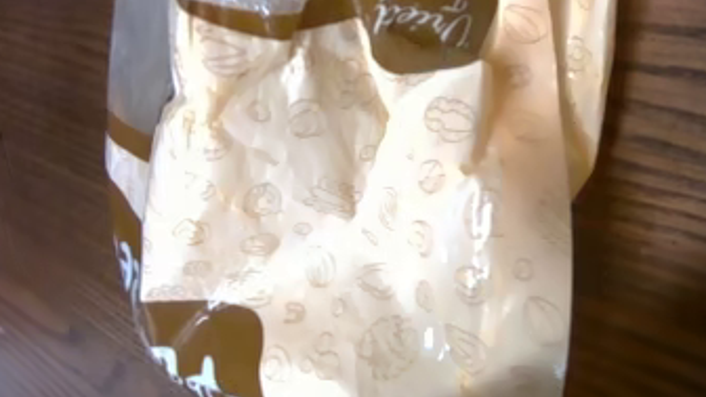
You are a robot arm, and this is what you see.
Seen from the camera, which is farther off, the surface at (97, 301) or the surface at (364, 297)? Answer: The surface at (97, 301)
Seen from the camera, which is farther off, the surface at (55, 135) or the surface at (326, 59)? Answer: The surface at (55, 135)
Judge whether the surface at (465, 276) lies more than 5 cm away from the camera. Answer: Yep
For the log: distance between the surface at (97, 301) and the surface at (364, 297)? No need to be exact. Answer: 19 cm
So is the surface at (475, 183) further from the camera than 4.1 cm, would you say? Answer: Yep
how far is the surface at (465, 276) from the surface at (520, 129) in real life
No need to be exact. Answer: 2 cm
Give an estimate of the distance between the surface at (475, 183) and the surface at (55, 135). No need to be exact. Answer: 20 cm
